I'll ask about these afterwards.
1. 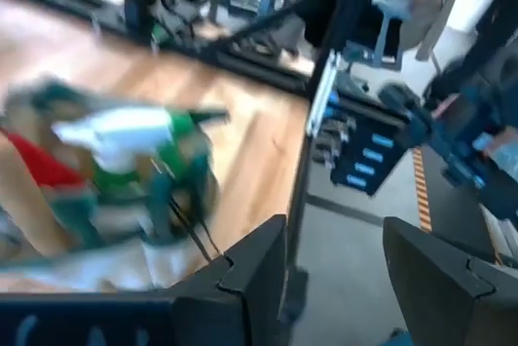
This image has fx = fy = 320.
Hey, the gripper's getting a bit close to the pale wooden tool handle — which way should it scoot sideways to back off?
Right

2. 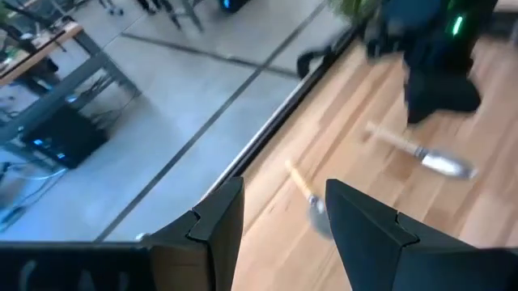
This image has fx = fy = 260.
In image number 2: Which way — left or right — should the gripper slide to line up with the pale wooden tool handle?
Right

